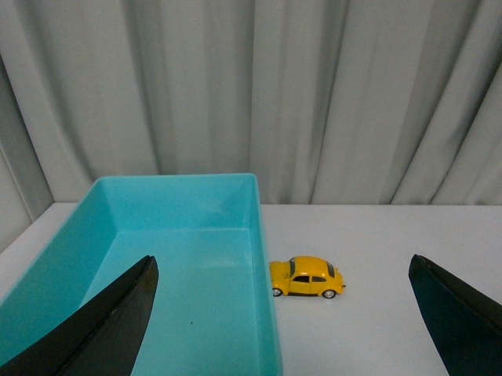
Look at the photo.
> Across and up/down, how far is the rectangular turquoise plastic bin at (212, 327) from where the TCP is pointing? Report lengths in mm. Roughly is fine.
left by 53, down by 246
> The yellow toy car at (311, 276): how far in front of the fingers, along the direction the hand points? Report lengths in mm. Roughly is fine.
208
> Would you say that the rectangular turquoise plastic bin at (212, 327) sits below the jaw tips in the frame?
yes
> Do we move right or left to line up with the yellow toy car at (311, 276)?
right
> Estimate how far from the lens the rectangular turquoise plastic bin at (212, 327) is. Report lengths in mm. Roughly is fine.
361
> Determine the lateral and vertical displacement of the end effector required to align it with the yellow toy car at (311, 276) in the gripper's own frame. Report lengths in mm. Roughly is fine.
right by 66, down by 215
